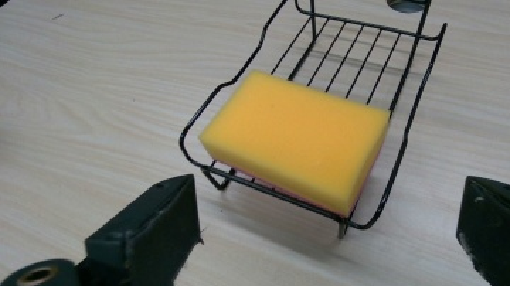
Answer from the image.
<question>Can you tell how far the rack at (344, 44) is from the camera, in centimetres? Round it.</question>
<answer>That's 33 centimetres.</answer>
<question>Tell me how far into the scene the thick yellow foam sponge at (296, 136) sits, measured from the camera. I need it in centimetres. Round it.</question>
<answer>Maybe 20 centimetres.</answer>
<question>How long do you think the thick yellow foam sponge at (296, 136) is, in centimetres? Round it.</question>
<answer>Approximately 11 centimetres.</answer>
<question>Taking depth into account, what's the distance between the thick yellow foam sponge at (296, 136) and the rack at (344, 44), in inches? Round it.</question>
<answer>Estimated: 7 inches.</answer>
